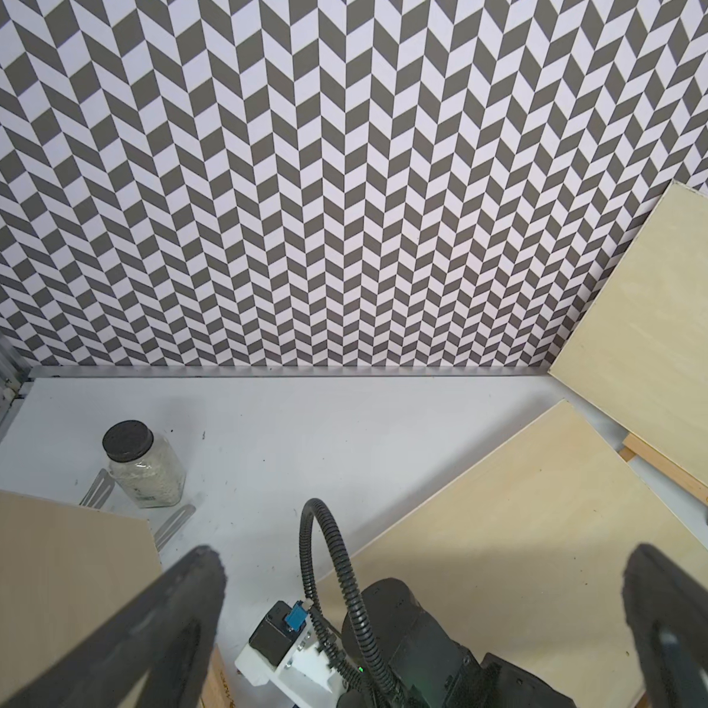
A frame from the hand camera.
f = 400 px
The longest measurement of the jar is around 12.3 centimetres.
